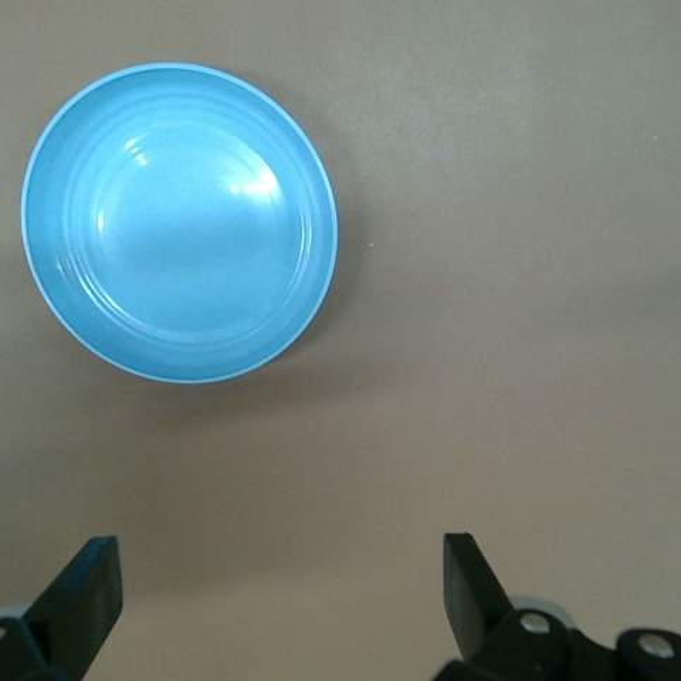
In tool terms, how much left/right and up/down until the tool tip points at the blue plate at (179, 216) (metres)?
0.079 m left and 0.119 m up.
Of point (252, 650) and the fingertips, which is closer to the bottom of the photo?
Point (252, 650).
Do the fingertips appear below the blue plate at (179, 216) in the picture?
Yes.
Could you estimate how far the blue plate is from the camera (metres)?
0.360 m.
